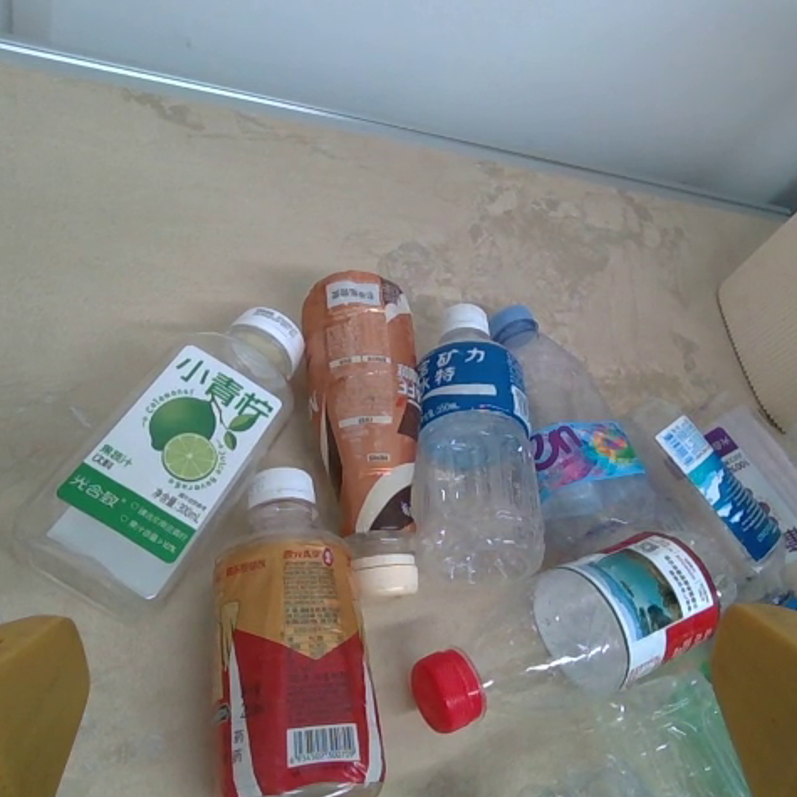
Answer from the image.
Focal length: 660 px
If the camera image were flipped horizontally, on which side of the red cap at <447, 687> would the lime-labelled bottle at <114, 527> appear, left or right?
Right.
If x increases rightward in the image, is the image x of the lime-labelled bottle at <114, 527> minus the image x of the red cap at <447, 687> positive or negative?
Negative.
